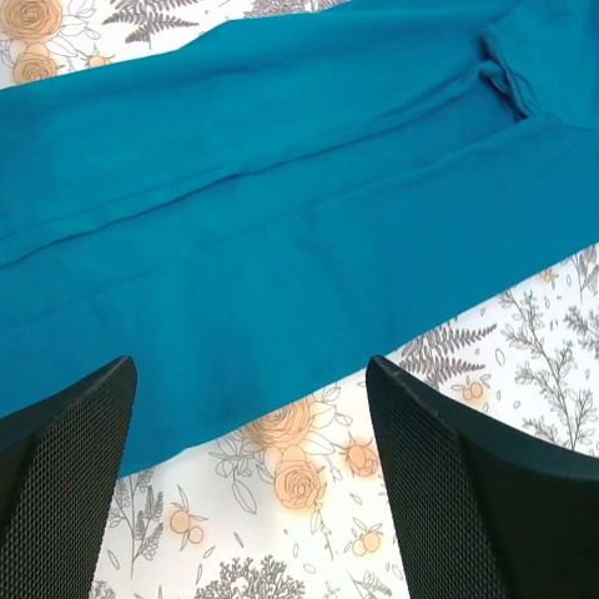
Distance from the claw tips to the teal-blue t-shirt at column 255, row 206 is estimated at 17 cm.
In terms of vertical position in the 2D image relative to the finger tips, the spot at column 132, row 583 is further down.
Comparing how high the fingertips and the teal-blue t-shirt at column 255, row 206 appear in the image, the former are lower.
